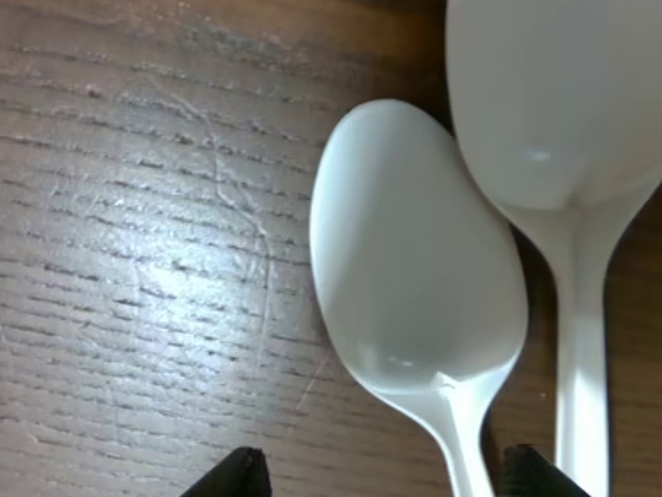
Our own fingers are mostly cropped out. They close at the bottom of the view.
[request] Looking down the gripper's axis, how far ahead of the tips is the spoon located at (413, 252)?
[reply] roughly 0.022 meters
